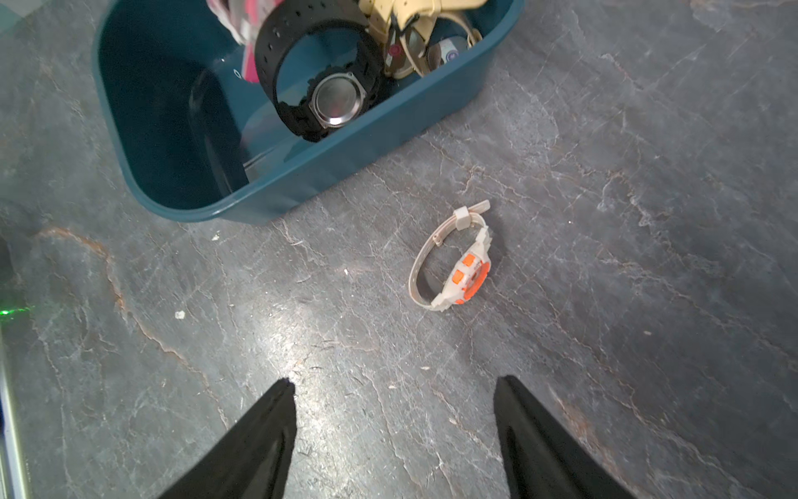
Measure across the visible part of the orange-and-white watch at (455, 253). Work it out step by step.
Real size ≈ 4.2 cm
Opposite edges: (429, 238), (487, 273)
Size in pixels = √((487 − 429)² + (273 − 238)²) = 68 px
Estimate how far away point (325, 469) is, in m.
0.18
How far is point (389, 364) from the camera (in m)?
0.18
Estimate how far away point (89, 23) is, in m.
0.27
